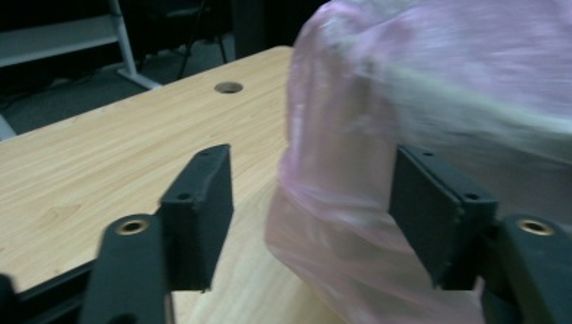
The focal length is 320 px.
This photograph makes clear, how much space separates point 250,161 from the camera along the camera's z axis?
1.282ft

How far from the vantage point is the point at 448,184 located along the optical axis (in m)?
0.08

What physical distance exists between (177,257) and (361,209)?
0.09 metres

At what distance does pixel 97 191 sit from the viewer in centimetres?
33.7

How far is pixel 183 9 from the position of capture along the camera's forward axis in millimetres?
1848

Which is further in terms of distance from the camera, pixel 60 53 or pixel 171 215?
pixel 60 53

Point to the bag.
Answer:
(431, 83)

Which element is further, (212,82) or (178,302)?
(212,82)

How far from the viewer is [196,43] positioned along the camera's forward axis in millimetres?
2512

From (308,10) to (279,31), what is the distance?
212 millimetres

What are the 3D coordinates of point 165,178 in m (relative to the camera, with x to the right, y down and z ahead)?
(-0.136, 0.019, 0.358)

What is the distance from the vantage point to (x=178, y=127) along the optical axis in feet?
1.46

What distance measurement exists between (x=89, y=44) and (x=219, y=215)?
7.181 ft

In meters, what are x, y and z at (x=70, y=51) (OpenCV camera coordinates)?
(-1.214, -0.622, 1.791)

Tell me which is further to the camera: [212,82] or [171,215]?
[212,82]

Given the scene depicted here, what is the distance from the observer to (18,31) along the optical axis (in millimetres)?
1593

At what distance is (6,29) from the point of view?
5.210 feet

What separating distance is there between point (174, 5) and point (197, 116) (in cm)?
176.7
